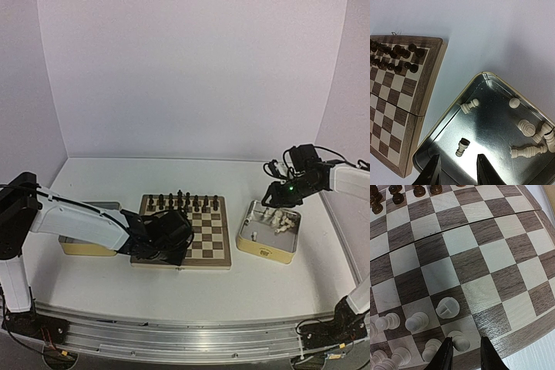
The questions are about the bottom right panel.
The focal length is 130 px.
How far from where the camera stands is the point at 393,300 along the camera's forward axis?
4.64 inches

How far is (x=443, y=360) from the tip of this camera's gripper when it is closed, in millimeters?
34

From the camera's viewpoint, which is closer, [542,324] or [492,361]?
[492,361]

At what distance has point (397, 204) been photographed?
5.52 inches

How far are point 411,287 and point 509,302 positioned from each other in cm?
9.5

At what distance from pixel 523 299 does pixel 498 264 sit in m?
0.044

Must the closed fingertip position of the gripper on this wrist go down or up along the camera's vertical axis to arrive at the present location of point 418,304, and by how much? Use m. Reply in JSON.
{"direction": "up", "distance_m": 0.026}

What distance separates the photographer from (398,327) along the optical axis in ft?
0.372

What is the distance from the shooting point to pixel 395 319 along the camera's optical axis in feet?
0.354

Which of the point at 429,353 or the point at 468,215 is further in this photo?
the point at 468,215

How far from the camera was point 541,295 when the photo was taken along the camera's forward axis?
12.1 cm

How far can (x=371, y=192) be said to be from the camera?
12.2 cm

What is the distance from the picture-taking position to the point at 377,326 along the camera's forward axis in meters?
0.087

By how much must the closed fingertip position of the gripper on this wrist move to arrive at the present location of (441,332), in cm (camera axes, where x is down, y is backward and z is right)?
(0.0, -2.0, -2.4)

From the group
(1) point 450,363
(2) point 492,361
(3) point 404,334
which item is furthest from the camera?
(3) point 404,334

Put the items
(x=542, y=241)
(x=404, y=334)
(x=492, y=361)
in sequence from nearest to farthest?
1. (x=492, y=361)
2. (x=404, y=334)
3. (x=542, y=241)

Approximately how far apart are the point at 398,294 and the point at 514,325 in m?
0.118

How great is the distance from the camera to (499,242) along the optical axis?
0.131 m

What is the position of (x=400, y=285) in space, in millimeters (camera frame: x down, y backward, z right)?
(8, -121, -61)

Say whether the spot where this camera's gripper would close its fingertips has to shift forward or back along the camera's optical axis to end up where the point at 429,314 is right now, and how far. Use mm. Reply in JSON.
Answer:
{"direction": "forward", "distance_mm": 23}

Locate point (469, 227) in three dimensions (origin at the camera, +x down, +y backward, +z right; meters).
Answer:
(-0.053, -0.133, 0.007)

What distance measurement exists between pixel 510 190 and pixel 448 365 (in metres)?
0.211

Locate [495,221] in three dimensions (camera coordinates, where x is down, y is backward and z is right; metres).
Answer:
(-0.064, -0.136, 0.036)

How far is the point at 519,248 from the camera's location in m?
0.130

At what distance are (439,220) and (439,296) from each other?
8.2cm

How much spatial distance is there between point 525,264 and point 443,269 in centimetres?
8.4

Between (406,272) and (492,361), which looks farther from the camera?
(406,272)
